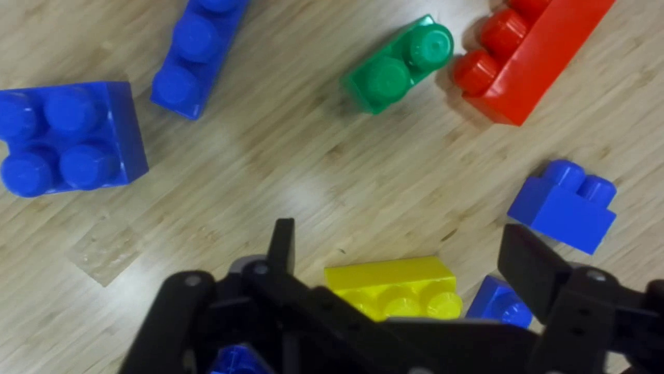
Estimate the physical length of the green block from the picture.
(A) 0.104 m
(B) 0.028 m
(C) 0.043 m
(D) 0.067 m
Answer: (D)
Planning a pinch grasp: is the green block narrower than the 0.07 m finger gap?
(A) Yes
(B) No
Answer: (A)
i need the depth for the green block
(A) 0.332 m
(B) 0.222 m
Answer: (B)
